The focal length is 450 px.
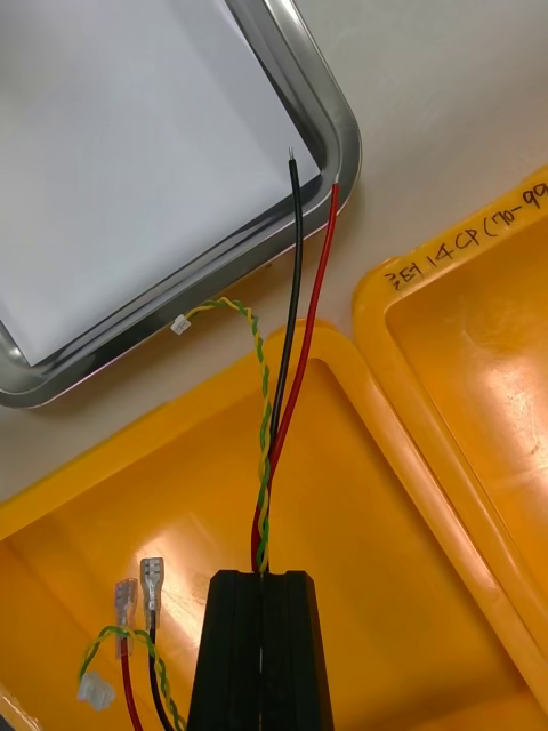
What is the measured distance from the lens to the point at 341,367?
203mm

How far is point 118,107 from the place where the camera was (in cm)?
24.1

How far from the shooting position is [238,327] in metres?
0.27

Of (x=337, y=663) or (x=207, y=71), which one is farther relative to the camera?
(x=337, y=663)

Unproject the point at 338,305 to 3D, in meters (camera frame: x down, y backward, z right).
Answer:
(-0.035, -0.262, 0.043)

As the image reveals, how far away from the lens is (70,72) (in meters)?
0.24

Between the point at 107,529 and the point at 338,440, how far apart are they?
0.17m

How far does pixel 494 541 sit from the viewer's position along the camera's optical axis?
0.22 m

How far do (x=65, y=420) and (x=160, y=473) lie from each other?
0.235ft

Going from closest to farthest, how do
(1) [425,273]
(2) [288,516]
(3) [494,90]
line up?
(1) [425,273] → (3) [494,90] → (2) [288,516]

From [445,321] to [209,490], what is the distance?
183 mm

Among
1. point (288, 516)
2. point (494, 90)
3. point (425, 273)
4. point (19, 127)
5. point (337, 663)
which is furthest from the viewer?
point (337, 663)

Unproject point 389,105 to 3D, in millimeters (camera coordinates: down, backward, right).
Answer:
(-135, -233, 66)

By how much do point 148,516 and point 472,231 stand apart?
26.2cm

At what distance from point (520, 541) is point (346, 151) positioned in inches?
10.38

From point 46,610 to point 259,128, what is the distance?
354 mm

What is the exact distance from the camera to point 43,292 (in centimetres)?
27.4

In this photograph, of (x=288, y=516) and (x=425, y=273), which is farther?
(x=288, y=516)

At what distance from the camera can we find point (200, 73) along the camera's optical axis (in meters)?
0.23

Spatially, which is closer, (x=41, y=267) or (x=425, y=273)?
(x=425, y=273)

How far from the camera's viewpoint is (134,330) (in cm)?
24.8

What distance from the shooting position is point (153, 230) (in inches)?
10.13

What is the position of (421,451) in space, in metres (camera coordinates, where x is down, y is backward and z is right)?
(0.041, -0.212, 0.074)
